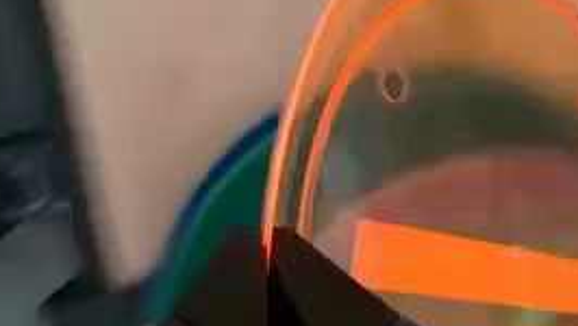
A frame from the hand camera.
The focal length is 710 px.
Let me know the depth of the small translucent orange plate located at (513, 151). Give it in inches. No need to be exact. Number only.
6
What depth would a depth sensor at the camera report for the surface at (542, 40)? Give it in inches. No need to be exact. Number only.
6
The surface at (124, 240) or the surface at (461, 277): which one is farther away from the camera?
surface at (124, 240)
